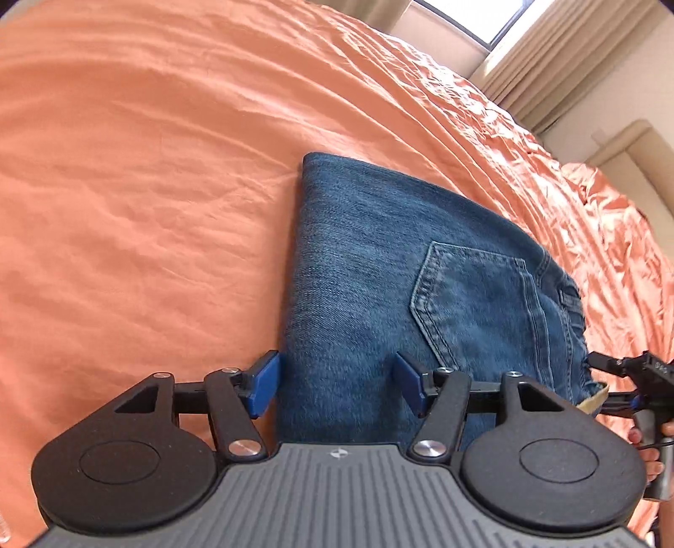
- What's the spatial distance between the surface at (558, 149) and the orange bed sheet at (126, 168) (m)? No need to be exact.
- 2.26 m.
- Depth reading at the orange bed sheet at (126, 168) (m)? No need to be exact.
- 0.18 m.
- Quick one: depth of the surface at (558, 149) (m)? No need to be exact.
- 1.60 m.
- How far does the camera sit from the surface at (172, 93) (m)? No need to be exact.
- 0.24 m.
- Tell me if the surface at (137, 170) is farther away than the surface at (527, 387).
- Yes.
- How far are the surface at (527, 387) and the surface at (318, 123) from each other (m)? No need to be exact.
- 0.33 m.
